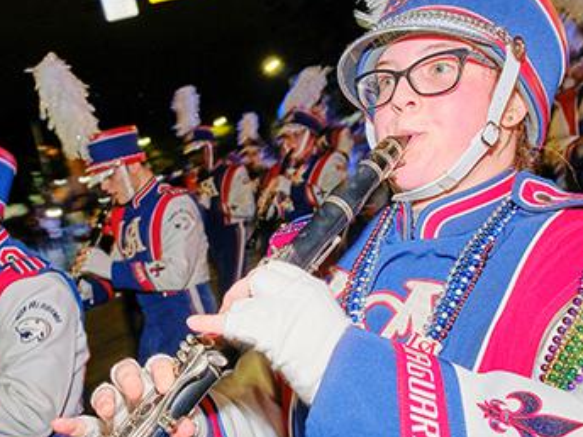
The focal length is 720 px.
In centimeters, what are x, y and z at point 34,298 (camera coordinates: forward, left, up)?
(311, 113, -35)

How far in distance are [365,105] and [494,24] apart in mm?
492

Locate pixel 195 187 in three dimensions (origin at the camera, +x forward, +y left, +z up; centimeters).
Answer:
(1461, 195, 62)

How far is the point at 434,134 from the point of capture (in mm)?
1808

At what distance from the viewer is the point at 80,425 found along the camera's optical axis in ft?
5.91

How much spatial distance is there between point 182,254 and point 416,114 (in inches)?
197

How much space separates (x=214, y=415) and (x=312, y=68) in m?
11.9

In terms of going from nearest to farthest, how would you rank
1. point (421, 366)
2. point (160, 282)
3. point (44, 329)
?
point (421, 366) < point (44, 329) < point (160, 282)

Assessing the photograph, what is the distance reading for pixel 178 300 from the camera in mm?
6684

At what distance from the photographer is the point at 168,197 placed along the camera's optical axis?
6.95 m

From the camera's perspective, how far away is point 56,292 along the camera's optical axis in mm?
3179

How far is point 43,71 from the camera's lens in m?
8.23

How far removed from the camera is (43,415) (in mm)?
2842

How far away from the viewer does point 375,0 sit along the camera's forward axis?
225 centimetres

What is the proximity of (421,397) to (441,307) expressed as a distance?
1.74 ft

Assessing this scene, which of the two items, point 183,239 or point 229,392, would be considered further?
point 183,239

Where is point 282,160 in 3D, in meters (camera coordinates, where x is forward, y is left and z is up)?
(13.27, 0.18, 1.05)

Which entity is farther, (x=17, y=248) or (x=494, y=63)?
(x=17, y=248)

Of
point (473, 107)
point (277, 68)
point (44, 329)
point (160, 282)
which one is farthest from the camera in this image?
point (277, 68)

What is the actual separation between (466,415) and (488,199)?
0.79 m

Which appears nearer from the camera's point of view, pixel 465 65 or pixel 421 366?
pixel 421 366

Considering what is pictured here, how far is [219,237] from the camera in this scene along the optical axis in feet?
42.3

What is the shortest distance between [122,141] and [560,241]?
625 centimetres
